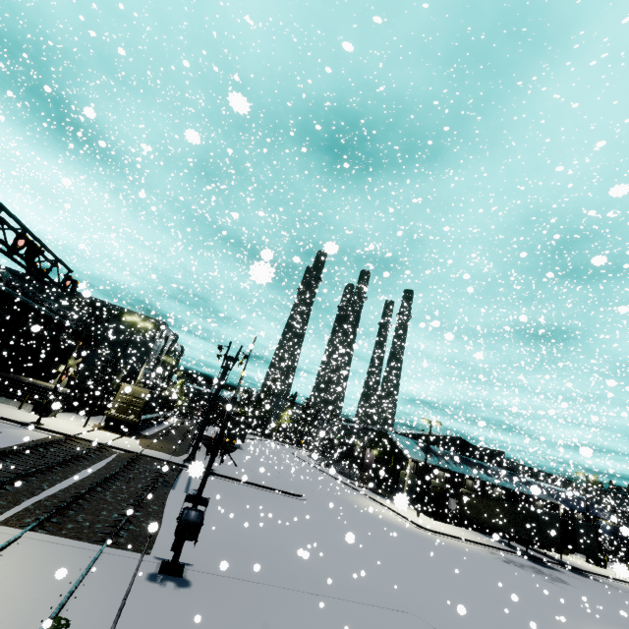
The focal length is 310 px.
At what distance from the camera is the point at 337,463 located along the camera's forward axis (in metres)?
54.7

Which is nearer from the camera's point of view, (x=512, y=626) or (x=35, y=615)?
(x=35, y=615)

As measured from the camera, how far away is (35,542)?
28.0 feet

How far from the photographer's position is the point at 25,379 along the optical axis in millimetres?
33438

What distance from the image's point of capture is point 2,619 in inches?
231

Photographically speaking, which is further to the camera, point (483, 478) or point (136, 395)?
point (483, 478)

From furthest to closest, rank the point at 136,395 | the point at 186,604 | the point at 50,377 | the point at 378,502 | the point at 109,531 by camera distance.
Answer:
the point at 50,377 > the point at 378,502 > the point at 136,395 > the point at 109,531 > the point at 186,604

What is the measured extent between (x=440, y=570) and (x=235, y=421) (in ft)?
107

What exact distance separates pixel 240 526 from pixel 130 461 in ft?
30.1

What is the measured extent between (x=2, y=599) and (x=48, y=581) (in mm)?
984

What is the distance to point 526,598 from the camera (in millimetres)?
17766

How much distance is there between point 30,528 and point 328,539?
45.4ft

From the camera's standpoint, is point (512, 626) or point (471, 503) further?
point (471, 503)

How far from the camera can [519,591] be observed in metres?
18.7

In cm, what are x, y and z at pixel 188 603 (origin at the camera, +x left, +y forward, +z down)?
(317, 791, 728)

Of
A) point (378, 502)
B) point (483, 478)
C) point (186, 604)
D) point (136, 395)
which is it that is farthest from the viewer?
point (483, 478)

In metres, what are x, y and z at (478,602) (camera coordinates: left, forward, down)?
(-7.69, 14.78, 13.56)

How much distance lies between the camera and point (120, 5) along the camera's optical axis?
1033 cm

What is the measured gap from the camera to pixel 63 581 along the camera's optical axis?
24.1 ft

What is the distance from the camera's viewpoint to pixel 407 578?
596 inches

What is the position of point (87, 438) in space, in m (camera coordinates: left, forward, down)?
(16.02, 22.23, 8.79)

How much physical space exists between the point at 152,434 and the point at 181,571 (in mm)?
28307

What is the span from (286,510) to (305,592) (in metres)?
11.2
